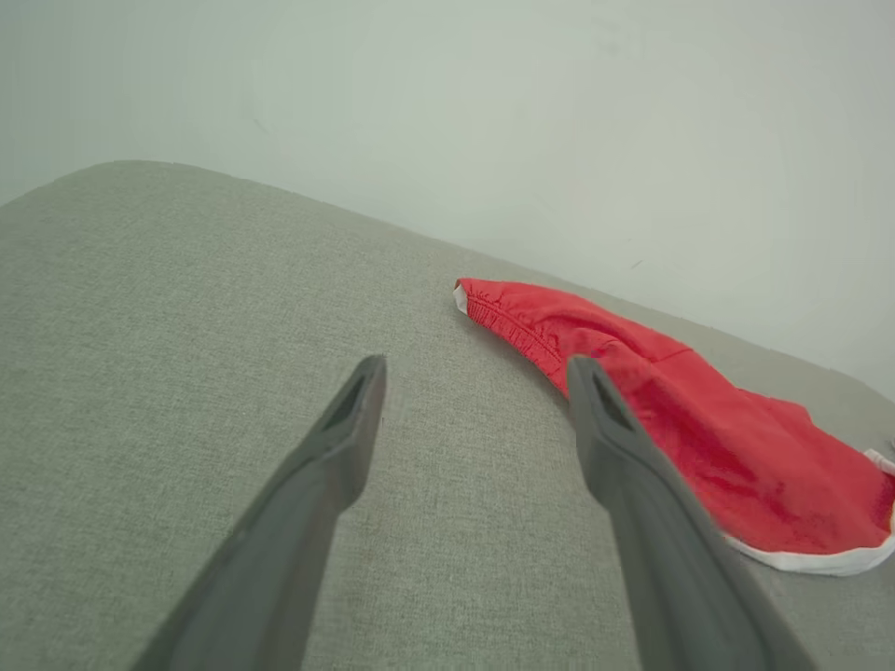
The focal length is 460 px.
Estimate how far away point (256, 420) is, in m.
0.221
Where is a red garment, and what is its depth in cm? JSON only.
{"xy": [805, 501], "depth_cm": 26.6}
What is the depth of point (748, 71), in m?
0.554
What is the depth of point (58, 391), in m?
0.201
